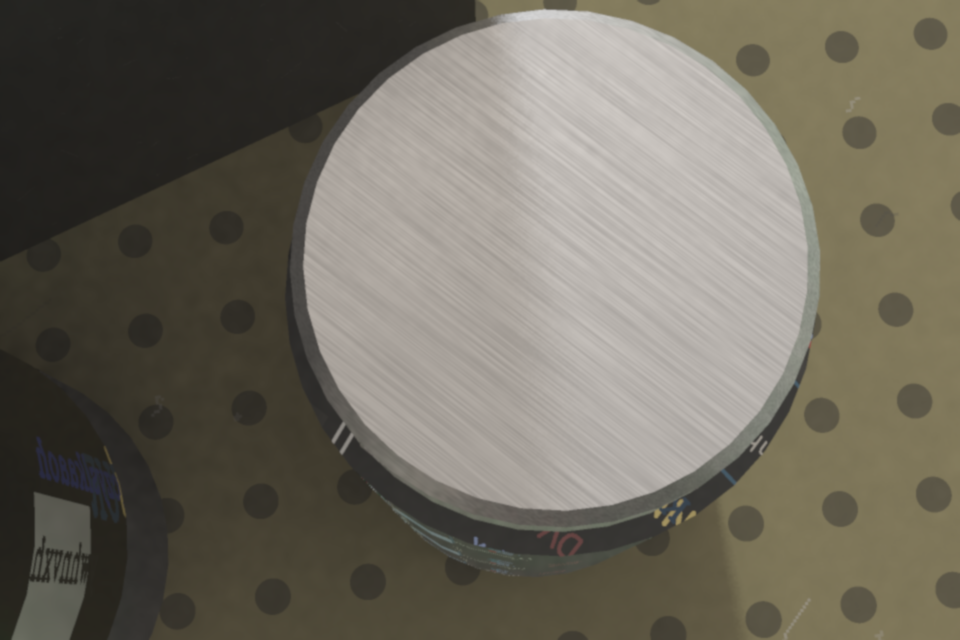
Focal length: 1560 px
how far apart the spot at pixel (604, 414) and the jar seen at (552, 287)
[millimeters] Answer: 18 mm
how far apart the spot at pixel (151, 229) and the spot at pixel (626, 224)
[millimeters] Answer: 185 mm
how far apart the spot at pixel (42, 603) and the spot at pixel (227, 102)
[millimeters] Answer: 124 mm
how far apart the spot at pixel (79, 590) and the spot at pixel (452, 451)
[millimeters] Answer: 107 mm
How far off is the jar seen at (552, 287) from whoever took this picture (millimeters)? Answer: 203 mm
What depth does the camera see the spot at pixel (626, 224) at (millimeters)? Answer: 205 mm
